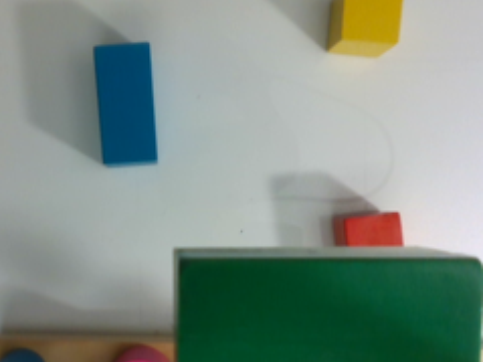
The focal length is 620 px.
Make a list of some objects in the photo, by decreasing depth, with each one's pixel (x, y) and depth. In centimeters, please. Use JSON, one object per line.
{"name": "red block", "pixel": [382, 229], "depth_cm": 31.9}
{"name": "blue rectangular block", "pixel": [122, 71], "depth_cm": 31.8}

